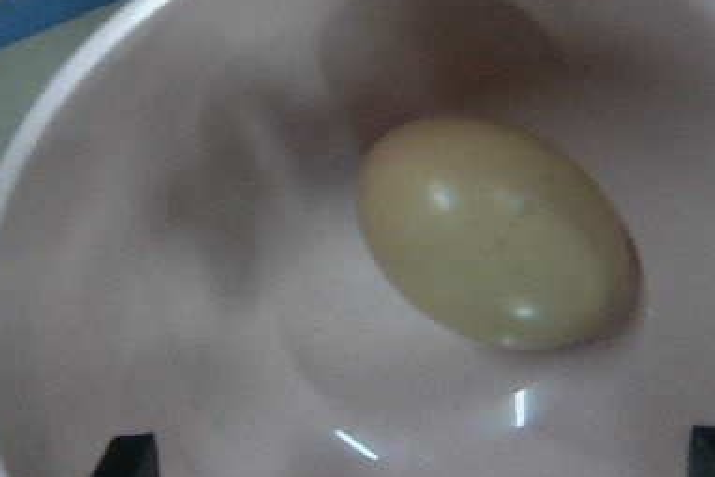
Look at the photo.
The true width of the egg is 0.055 meters.
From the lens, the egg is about 0.161 meters away.
